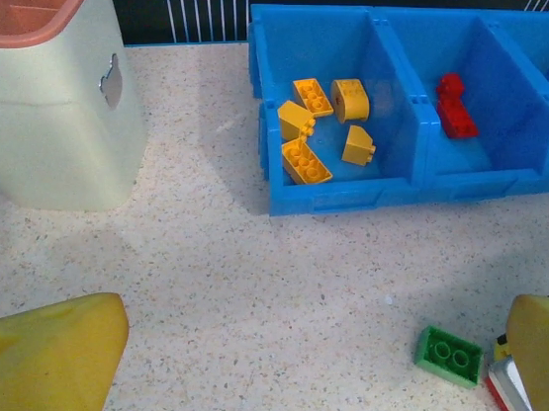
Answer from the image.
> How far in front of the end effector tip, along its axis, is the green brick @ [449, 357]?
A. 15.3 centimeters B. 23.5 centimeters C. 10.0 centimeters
A
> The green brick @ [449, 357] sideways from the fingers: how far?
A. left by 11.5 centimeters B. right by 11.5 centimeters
B
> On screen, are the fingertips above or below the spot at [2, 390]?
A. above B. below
A
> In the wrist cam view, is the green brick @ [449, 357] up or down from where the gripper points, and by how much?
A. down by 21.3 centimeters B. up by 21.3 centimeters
A
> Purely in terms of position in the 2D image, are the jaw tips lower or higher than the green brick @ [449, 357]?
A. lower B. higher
B
